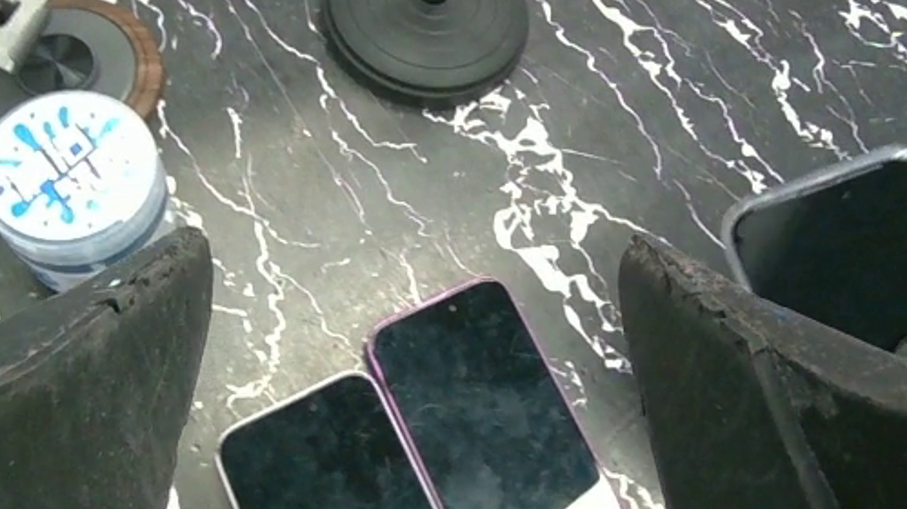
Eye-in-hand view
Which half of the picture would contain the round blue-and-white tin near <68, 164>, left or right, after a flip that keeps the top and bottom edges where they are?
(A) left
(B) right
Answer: B
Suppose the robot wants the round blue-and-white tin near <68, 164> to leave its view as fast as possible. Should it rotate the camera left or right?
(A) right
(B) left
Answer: A
